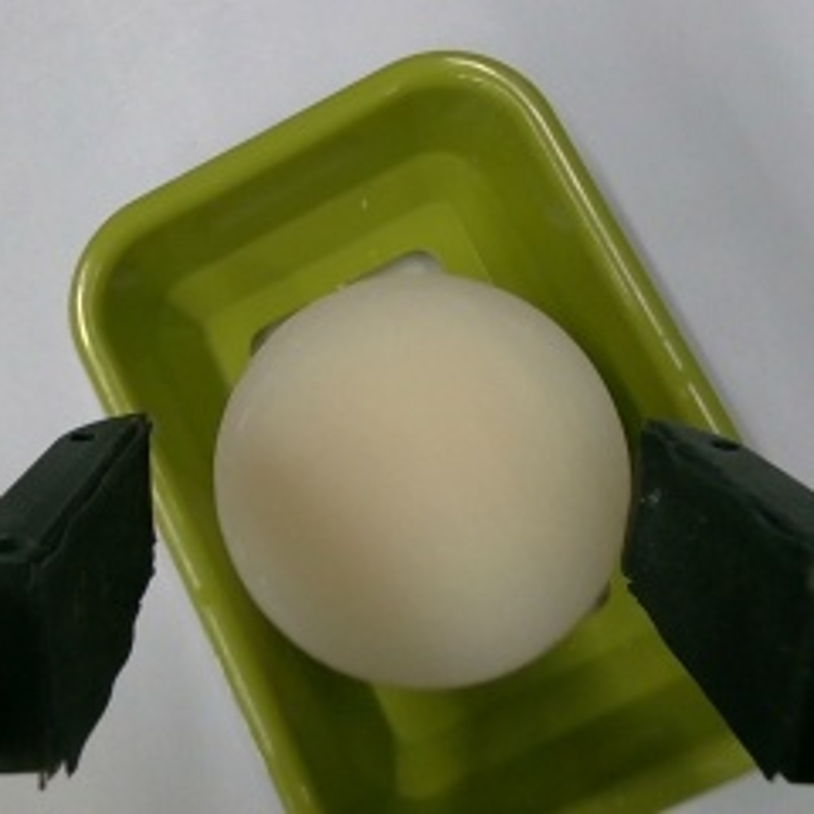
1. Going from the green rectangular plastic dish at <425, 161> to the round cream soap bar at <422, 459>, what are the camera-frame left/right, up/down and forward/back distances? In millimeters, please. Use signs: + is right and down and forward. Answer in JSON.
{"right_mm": -5, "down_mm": 56, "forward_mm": -33}
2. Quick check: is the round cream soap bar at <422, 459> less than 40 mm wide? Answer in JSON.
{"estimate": false}
